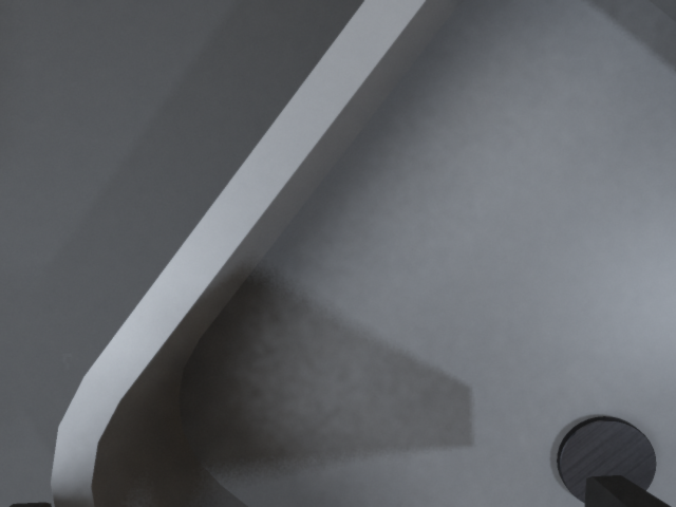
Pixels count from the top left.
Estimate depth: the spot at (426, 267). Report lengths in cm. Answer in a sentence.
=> Its depth is about 10.1 cm.
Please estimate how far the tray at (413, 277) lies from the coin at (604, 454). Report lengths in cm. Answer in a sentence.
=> I get 5.2 cm.
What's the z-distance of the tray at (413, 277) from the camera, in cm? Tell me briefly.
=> 10.1 cm or so.
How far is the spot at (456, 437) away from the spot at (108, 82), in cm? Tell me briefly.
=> Somewhere around 10.4 cm.
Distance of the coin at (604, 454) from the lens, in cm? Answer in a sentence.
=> It's 10.0 cm away.
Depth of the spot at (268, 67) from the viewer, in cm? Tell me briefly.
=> Depth: 10.2 cm.
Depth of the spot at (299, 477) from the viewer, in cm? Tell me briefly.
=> Roughly 10.7 cm.
